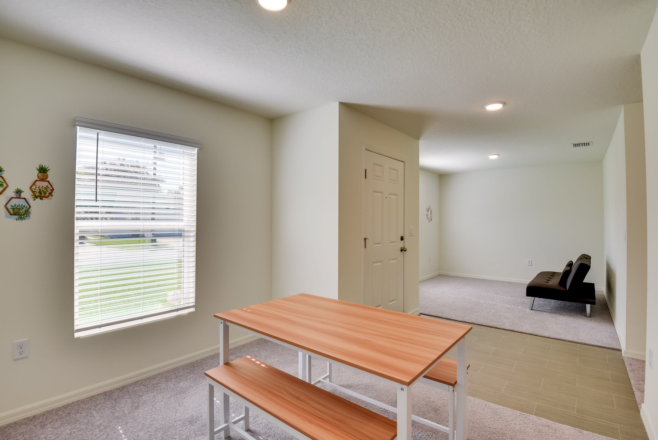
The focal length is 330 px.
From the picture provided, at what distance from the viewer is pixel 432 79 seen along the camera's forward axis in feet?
8.70

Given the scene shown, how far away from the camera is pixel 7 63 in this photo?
2.08m

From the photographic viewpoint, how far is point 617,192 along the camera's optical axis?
12.5ft

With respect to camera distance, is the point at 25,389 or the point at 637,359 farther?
the point at 637,359

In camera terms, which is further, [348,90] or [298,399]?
[348,90]

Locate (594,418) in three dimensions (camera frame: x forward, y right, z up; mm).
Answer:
(2143, 1743, -1304)

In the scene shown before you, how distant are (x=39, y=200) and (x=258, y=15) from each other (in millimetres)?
1912

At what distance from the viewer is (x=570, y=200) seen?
20.6 feet

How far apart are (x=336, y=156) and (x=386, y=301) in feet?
5.97

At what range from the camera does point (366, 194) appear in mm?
3561

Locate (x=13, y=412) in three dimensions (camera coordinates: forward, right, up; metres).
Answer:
(2.09, -2.02, -1.23)

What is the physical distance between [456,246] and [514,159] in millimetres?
2508

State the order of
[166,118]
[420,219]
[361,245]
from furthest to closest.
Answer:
[420,219] > [361,245] > [166,118]

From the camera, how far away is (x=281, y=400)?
157 cm

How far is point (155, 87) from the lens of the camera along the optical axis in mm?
2781

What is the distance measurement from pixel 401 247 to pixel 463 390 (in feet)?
8.35

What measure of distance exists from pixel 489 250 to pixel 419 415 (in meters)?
5.82

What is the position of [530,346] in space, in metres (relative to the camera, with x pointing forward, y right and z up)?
(3.39, 2.09, -1.32)

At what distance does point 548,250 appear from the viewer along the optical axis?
6523 millimetres

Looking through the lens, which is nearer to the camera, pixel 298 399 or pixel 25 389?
pixel 298 399

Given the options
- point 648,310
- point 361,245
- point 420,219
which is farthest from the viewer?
point 420,219

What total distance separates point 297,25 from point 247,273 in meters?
2.41

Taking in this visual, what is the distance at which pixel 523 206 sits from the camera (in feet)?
22.2
